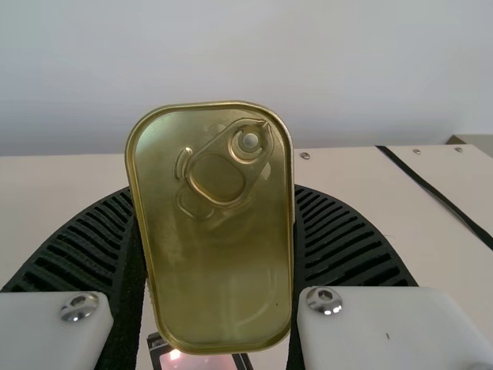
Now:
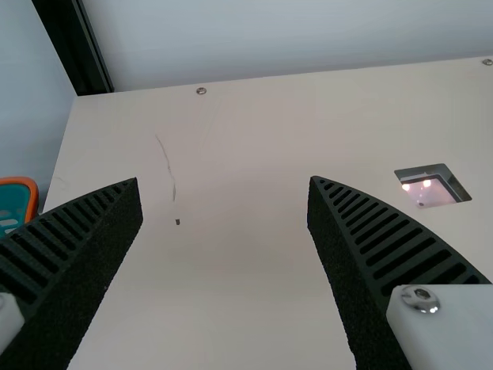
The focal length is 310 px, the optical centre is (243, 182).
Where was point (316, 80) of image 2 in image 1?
[79, 167]
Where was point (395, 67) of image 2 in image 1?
hidden
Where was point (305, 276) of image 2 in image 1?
out of view
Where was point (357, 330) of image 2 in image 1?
on the gripper
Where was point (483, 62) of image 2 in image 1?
[301, 155]
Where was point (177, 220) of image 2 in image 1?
out of view
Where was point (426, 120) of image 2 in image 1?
hidden
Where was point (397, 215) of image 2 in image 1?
on the gripper
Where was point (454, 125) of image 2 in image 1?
hidden
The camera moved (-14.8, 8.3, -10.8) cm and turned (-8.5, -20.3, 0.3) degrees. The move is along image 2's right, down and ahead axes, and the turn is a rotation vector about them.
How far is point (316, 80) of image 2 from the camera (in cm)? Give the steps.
In image 1: (79, 167)
Lens distortion: small
Corrected for the turn = (79, 167) rotated by (8.5, 20.3, -0.3) degrees = (200, 125)
Shift in x = 200 - 316 = -116 px
Pixels from centre = 200 - 243 = -43 px
Depth = (focal length * move right - pixels from centre * move ahead) / shift = (310 * (-14.8) - (-43) * (-10.8)) / (-116) = (-4588 - 464.4) / (-116) = -5052.4 / (-116) = 43.6 cm
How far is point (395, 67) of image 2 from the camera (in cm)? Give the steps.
In image 1: hidden, so can't triangulate
Depth ~ 45.7 cm
